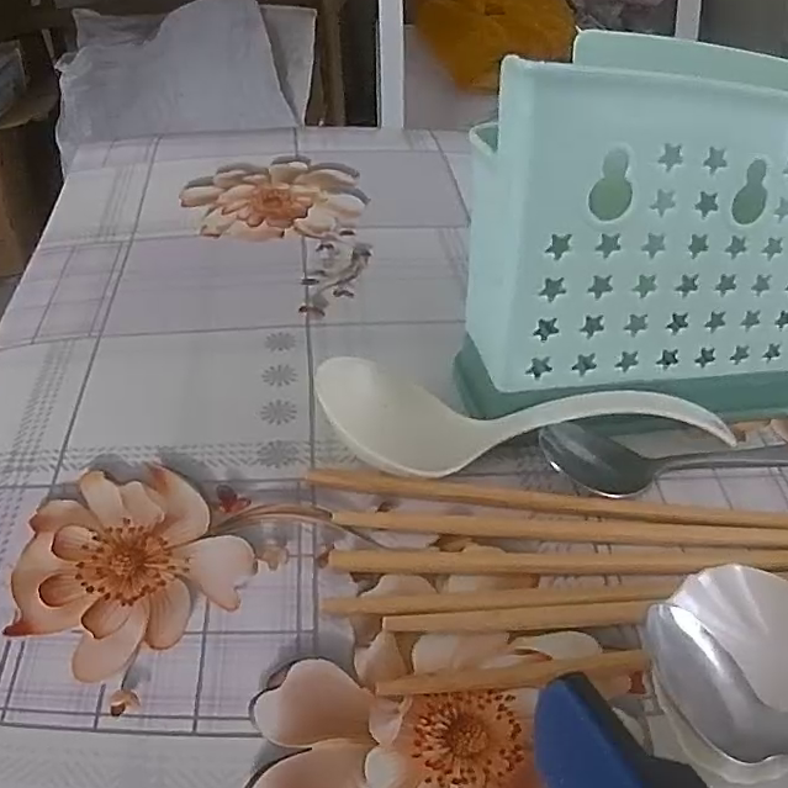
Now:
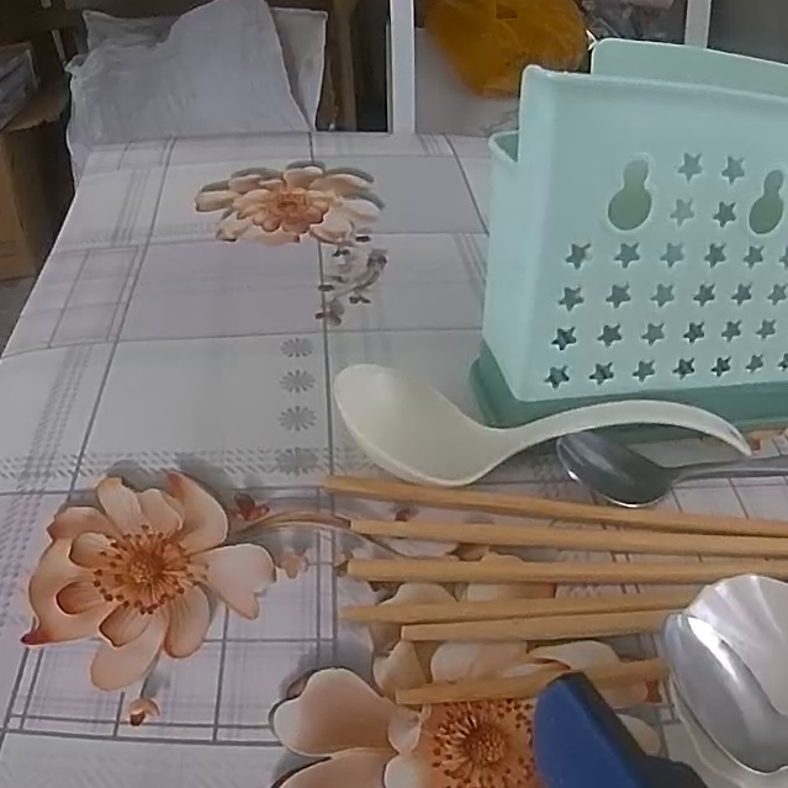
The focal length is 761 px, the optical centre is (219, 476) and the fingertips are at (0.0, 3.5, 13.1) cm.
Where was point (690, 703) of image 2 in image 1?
[673, 694]
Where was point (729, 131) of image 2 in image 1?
[711, 121]
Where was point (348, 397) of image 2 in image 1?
[330, 391]
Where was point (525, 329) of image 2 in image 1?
[507, 321]
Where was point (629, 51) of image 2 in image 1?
[611, 42]
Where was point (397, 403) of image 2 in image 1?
[379, 396]
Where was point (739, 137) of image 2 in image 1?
[721, 127]
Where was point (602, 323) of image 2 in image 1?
[584, 314]
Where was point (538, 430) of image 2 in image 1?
[519, 422]
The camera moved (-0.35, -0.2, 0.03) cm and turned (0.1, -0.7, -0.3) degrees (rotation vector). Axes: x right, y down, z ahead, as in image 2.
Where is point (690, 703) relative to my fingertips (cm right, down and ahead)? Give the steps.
In image 1: (673, 694)
Lens distortion: too large to triangulate
Depth by eye ≈ 17.6 cm
Right of the camera ≈ 13.2 cm
Down from the camera ≈ 6.3 cm
Offset = (right, down, depth) − fingertips = (13.2, 6.3, 17.6) − (0.0, 3.5, 13.1) = (13.2, 2.8, 4.5) cm
Would closing now pinch that exact spot? no
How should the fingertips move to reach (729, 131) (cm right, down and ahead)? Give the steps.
In image 1: (711, 121)
Lens distortion: too large to triangulate
Depth by eye ≈ 18.1 cm
Right of the camera ≈ 16.1 cm
Down from the camera ≈ -10.9 cm
Offset = (right, down, depth) − fingertips = (16.1, -10.9, 18.1) − (0.0, 3.5, 13.1) = (16.1, -14.4, 5.0) cm
Would closing now pinch that exact spot? no
